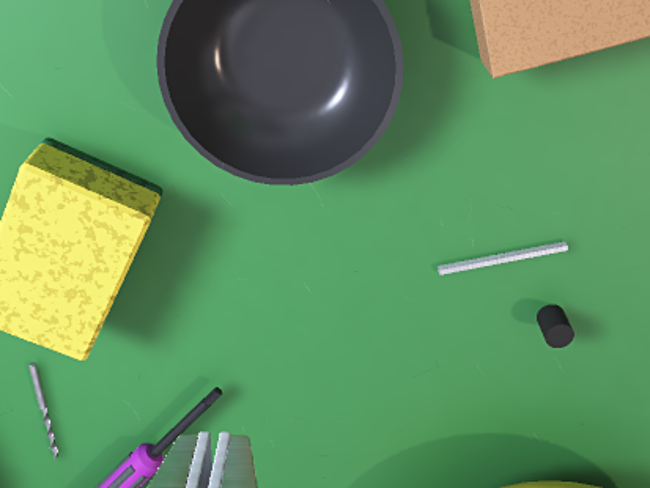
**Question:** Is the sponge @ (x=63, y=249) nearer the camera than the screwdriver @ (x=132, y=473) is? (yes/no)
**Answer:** yes

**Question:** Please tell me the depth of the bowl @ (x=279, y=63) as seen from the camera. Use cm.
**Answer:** 31.8 cm

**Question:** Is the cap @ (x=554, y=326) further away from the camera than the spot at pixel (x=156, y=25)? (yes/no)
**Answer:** yes

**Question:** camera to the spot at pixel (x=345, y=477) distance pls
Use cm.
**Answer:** 43.9 cm

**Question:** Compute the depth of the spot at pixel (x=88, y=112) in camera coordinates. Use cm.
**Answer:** 33.2 cm

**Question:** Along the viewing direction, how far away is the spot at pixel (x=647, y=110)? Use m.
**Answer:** 0.332 m

